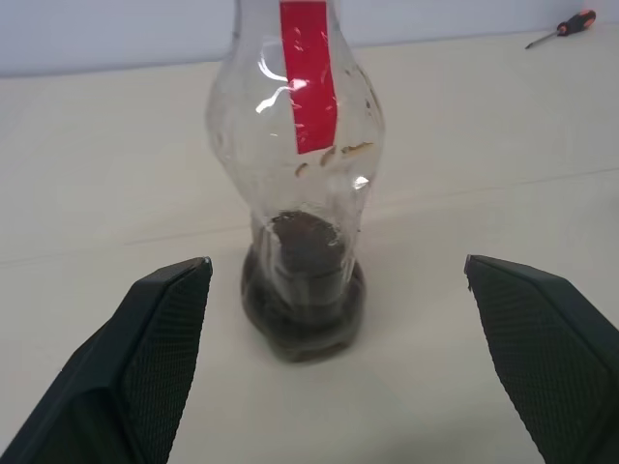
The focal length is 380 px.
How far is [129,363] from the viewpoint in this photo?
59mm

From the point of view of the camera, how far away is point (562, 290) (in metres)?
0.072

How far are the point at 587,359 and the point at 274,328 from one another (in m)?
0.123

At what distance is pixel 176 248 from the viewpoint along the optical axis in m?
0.227

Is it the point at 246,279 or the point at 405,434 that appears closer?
the point at 405,434

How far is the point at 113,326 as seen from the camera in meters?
0.066

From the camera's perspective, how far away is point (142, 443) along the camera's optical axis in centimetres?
6.2

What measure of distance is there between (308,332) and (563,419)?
0.110m

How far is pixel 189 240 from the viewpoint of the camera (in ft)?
0.763

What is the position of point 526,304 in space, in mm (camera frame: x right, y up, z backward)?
(44, -14, -76)

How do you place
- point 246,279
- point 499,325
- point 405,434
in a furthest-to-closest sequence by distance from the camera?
point 246,279, point 405,434, point 499,325

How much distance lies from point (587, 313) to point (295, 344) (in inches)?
4.63

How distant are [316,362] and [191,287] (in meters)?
0.094

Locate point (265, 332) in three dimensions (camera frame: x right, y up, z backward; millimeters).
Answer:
(-19, -43, -169)

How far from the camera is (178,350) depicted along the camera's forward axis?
7.7 cm

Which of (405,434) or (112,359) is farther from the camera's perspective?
(405,434)

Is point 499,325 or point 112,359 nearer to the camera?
point 112,359

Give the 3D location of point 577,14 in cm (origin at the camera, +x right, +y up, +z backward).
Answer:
(37.4, 30.7, -52.3)

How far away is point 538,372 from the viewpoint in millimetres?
72

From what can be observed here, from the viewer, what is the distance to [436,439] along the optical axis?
0.124 meters

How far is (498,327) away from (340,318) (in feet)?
0.301

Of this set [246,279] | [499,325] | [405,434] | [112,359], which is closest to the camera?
[112,359]
